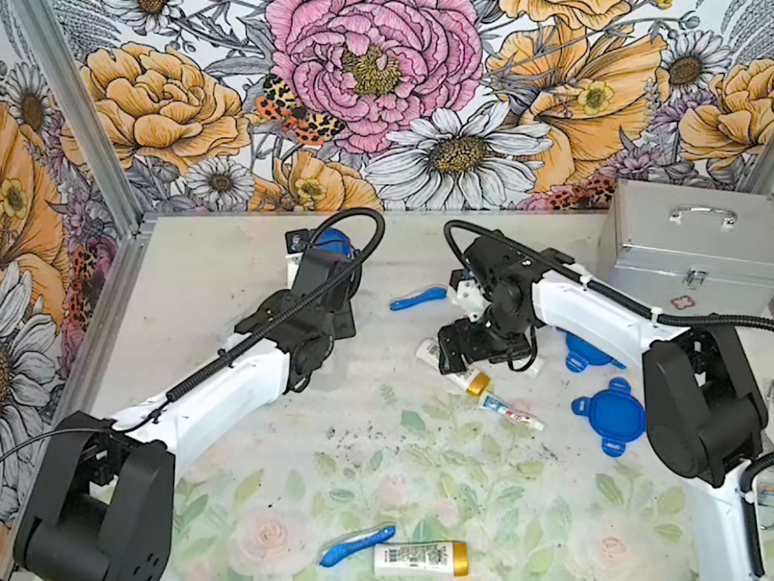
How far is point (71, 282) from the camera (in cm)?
108.1
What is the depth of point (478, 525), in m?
0.867
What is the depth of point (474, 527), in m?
0.864
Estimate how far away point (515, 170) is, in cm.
120.0
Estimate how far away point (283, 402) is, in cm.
98.4
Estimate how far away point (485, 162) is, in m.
1.186
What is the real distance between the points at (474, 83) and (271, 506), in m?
0.718
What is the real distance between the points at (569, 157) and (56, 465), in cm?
96.6
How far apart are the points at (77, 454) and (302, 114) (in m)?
0.758
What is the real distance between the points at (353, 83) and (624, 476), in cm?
73.2
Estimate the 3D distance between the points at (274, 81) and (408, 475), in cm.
65.5
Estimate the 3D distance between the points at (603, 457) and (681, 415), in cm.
40.2
